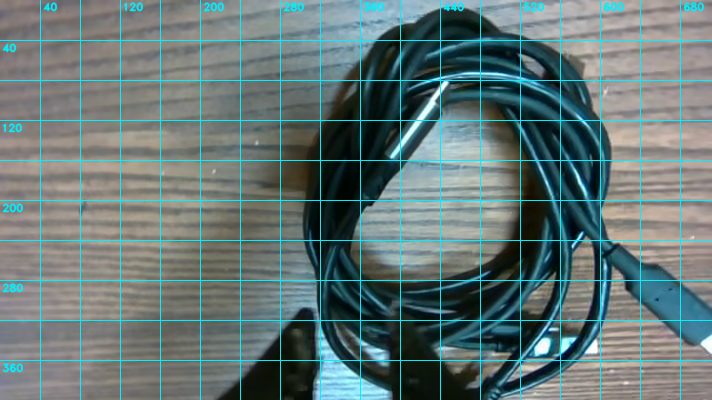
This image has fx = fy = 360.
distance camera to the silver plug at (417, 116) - 113 millimetres
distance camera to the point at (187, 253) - 142 millimetres
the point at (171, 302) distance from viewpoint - 146 millimetres
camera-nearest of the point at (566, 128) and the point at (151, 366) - the point at (566, 128)
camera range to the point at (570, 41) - 135 millimetres
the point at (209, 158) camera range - 136 millimetres
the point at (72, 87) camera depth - 129 millimetres
